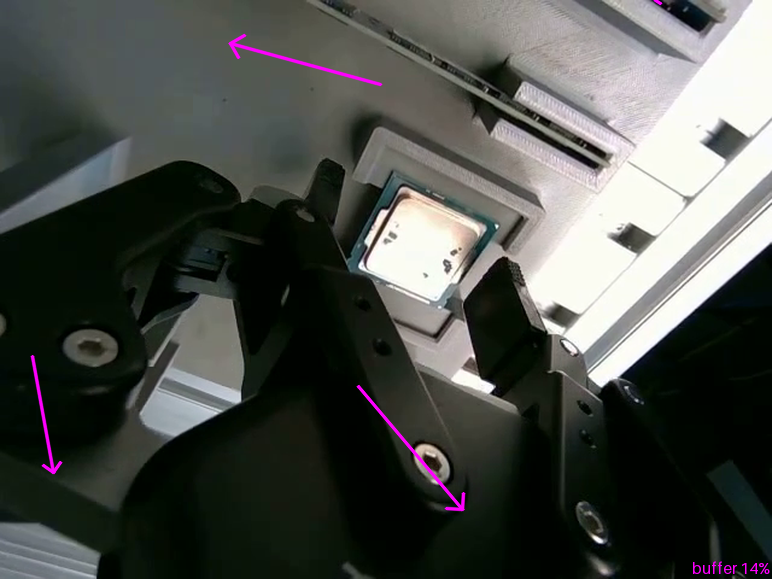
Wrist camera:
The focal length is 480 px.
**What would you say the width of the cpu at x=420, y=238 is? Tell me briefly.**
Looks like 37 mm.

